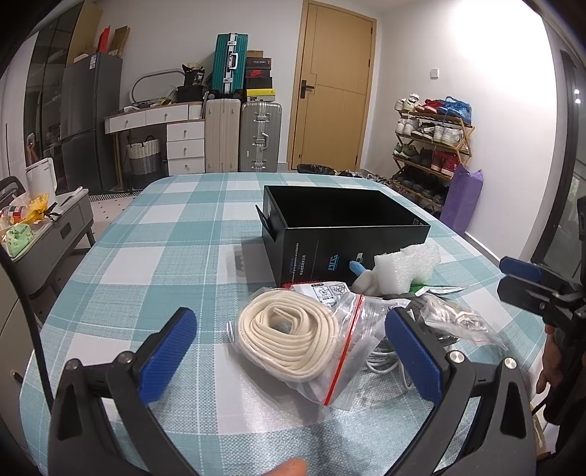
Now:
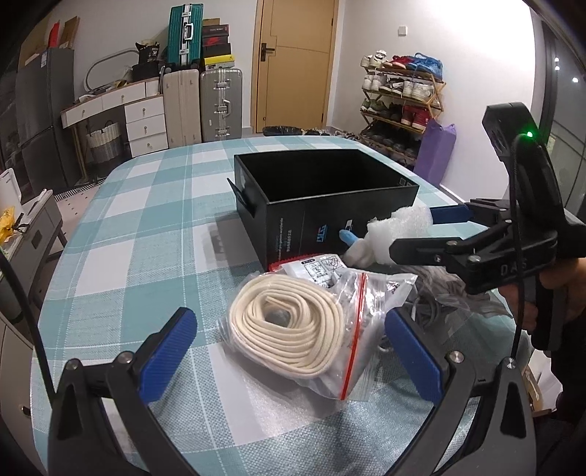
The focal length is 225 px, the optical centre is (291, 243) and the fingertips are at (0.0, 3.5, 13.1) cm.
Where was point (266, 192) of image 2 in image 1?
[286, 218]
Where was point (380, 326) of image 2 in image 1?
[370, 342]
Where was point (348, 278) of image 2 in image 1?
[347, 298]
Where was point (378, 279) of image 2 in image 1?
[375, 302]
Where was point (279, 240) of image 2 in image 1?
[293, 263]
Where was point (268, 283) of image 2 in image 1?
[277, 297]
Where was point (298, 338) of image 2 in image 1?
[295, 343]
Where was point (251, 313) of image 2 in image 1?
[258, 320]
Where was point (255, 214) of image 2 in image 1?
[276, 239]
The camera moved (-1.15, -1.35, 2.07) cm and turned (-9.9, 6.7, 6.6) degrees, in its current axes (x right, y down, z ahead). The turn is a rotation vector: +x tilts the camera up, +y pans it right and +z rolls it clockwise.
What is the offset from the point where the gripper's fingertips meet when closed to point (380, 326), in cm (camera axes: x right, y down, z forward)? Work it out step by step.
Match in image 1: (370, 342)
Lens distortion: large, but it has little effect on this depth
Without the rotation = (370, 342) rotated by (9.9, -6.7, -6.6) degrees = (346, 289)
Disparity in y = 289 - 326 = -37 px
Pixels from centre = 289 - 243 = 46 px
Depth = (focal length * move down - pixels from centre * move ahead) / disparity = (225 * (-1.35) - 46 * 2.07) / (-37) = (-303.75 - 95.22) / (-37) = -398.97 / (-37) = 10.8 cm
Right of the camera: about 4.7 cm
Down from the camera: about 4.4 cm
Offset = (right, down, depth) - fingertips = (4.7, 4.4, 10.8) - (0.0, 3.5, 13.1) = (4.7, 0.9, -2.3) cm
Would closing now pinch that exact spot? maybe
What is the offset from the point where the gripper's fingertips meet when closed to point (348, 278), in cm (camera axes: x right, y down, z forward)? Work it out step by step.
Match in image 1: (347, 298)
Lens distortion: small
Without the rotation = (347, 298) rotated by (9.9, -6.7, -6.6) degrees = (322, 252)
Disparity in x = 322 - 348 = -26 px
Pixels from centre = 322 - 291 = 31 px
Depth = (focal length * move right - pixels from centre * move ahead) / disparity = (225 * (-1.15) - 31 * 2.07) / (-26) = (-258.75 - 64.17) / (-26) = -322.92 / (-26) = 12.4 cm
Right of the camera = (x - centre x) * depth / focal length = (348 - 291) * 12.4 / 225 = 3.1 cm
Down from the camera = (y - centre y) * depth / focal length = (278 - 243) * 12.4 / 225 = 1.9 cm
Offset = (right, down, depth) - fingertips = (3.1, 1.9, 12.4) - (0.0, 3.5, 13.1) = (3.1, -1.6, -0.7) cm
Would closing now pinch that exact spot? maybe
